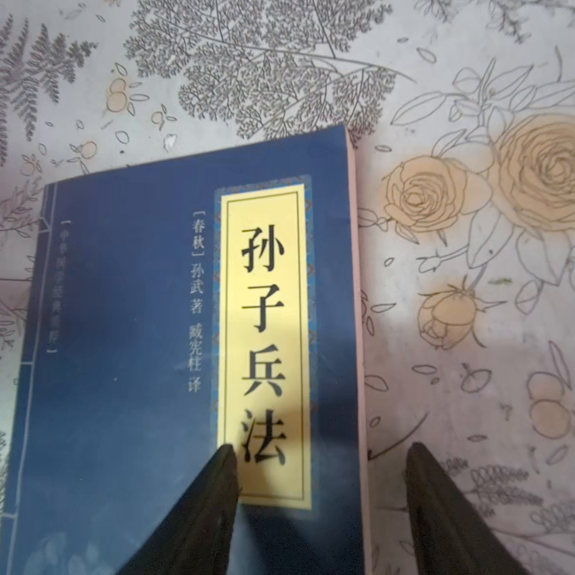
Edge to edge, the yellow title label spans 1.2 in.
